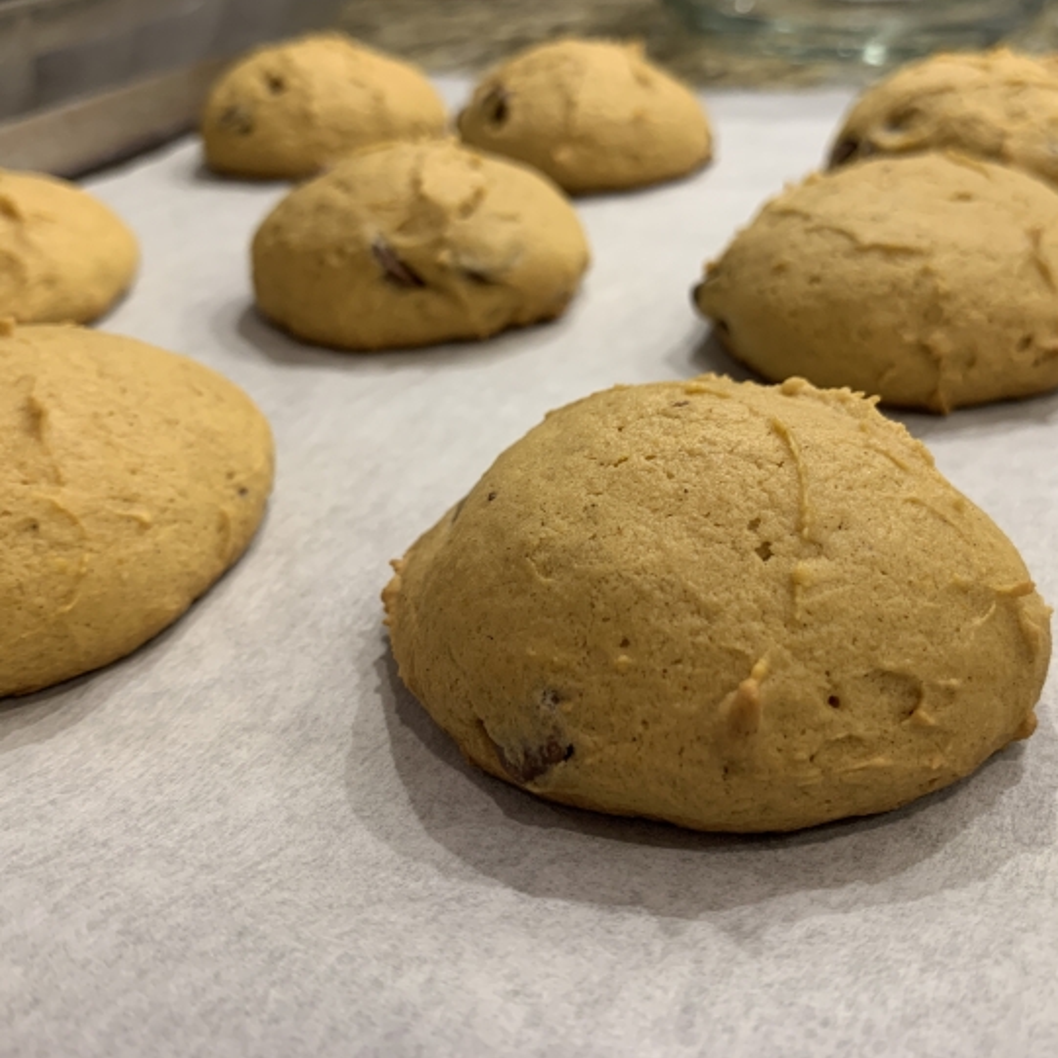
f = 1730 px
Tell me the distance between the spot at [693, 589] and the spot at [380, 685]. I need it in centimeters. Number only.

4

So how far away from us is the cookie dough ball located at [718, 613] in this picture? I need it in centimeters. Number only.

16

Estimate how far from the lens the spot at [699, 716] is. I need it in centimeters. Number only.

16

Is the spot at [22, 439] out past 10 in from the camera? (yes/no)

No

